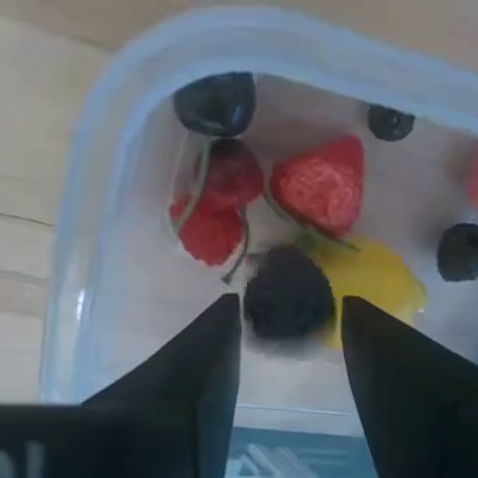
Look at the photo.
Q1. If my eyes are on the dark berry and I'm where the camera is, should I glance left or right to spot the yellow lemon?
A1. Right.

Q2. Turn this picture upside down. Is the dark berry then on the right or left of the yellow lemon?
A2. Right.

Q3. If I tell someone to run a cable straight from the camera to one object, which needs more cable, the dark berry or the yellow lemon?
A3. The yellow lemon.

